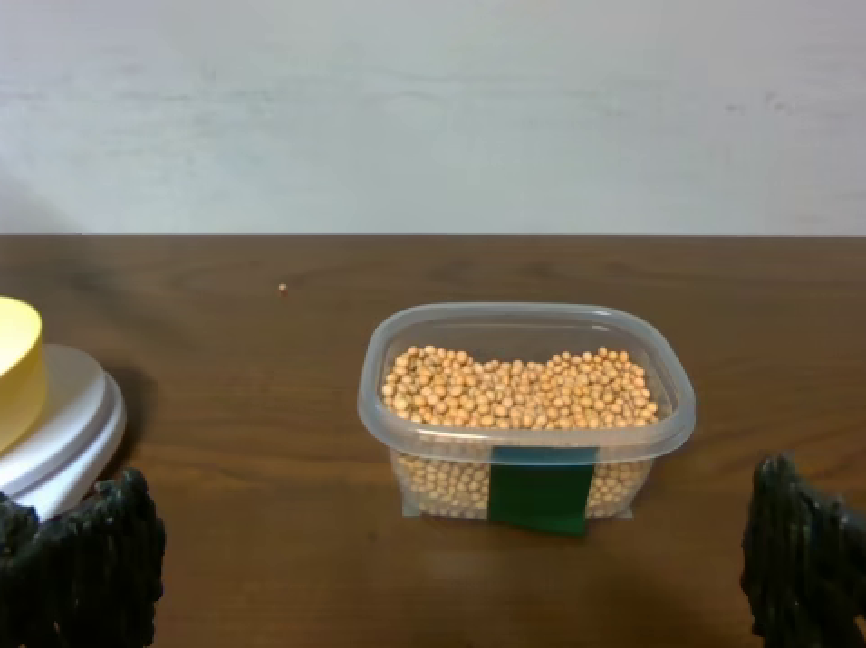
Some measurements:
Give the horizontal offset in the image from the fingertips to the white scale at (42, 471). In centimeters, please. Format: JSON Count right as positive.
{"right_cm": -19.2}

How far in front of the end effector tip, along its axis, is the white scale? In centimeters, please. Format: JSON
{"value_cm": 15.1}

